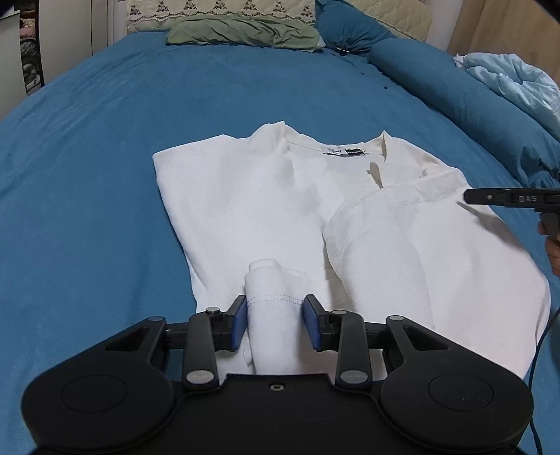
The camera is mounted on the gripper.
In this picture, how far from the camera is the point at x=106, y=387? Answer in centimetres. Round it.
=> 5cm.
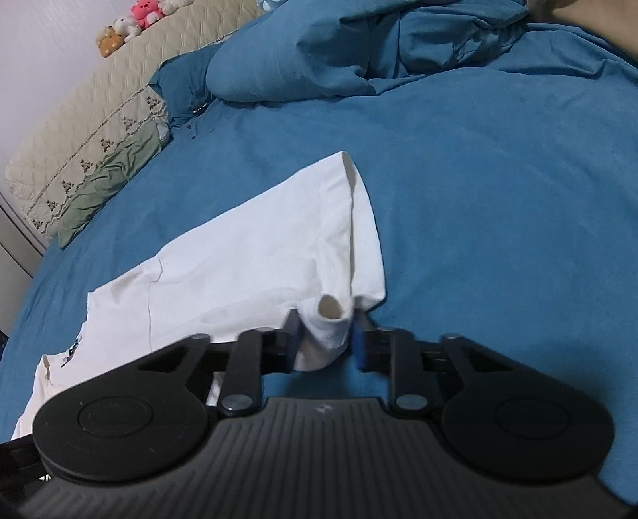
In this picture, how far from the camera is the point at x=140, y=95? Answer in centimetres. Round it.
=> 106cm.
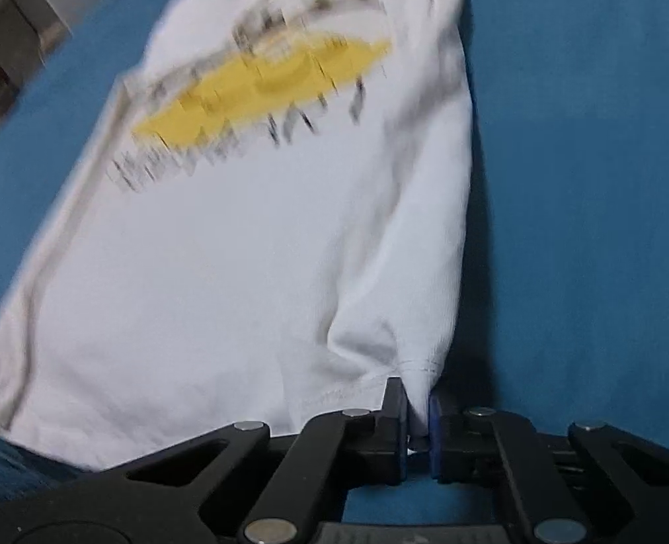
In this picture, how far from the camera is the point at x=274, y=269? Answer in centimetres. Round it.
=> 26cm.
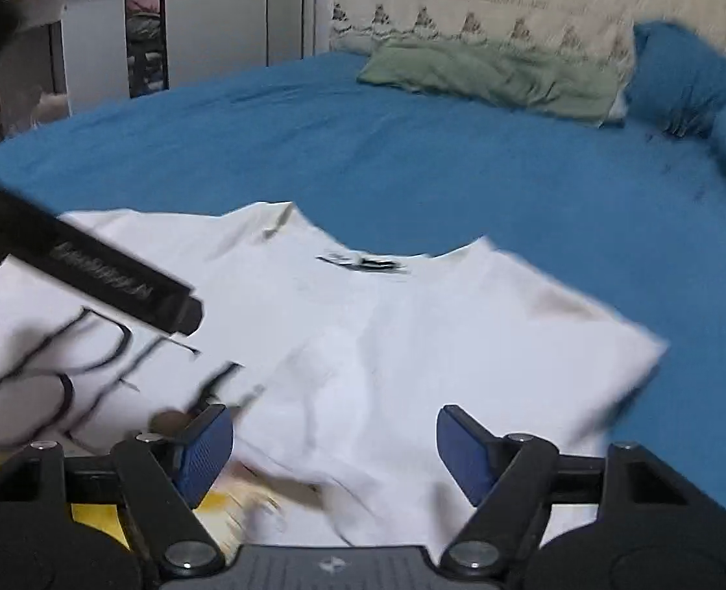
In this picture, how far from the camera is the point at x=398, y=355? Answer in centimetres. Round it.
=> 27cm.
